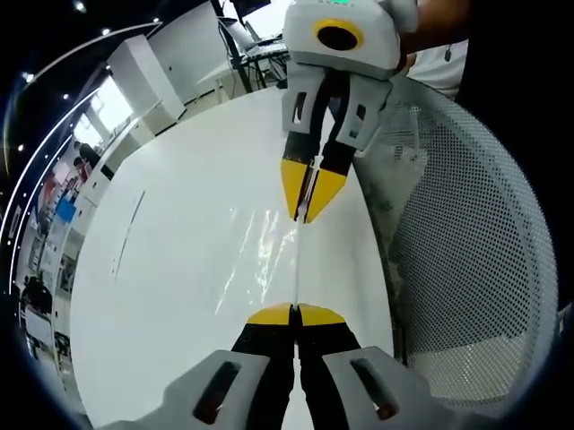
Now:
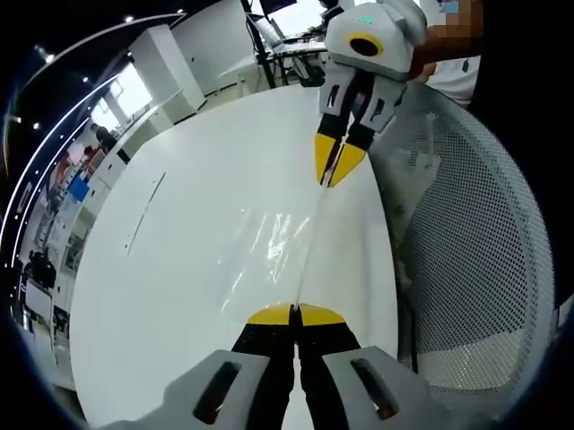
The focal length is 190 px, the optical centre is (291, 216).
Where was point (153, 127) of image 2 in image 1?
[135, 140]
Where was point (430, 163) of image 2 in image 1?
[416, 156]
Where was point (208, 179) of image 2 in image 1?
[188, 193]
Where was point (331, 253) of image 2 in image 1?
[318, 262]
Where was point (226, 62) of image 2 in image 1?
[204, 68]
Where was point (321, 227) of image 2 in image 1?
[305, 235]
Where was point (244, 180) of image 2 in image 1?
[224, 191]
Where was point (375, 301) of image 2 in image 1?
[368, 308]
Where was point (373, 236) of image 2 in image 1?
[361, 241]
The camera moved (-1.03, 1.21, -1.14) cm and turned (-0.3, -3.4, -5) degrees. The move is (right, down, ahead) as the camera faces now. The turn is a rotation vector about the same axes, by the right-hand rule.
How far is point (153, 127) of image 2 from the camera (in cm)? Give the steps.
In image 1: (135, 140)
Lens distortion: too large to triangulate
Depth by eye ≈ 227.5 cm
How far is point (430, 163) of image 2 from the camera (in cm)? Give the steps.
In image 1: (416, 156)
Lens distortion: too large to triangulate
Depth by eye ≈ 19.4 cm
